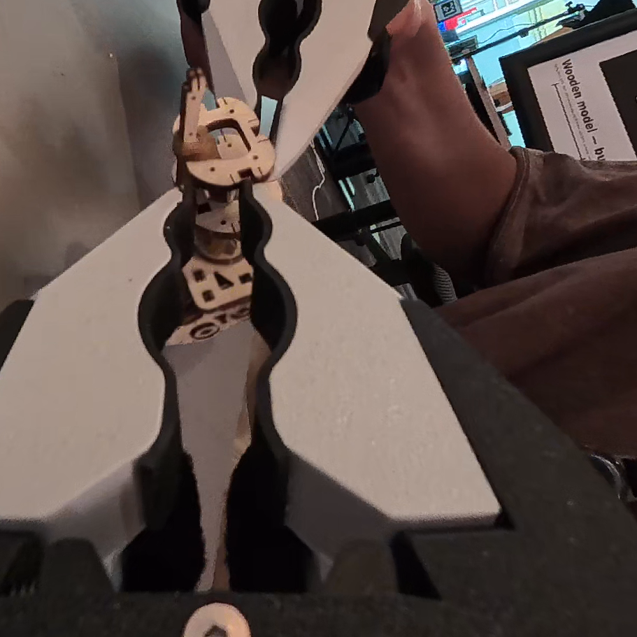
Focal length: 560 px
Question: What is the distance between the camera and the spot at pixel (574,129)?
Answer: Approx. 64.2 centimeters

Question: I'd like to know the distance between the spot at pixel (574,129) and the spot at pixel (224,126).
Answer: Approx. 60.0 centimeters

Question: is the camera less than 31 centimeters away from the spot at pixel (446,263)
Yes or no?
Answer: No

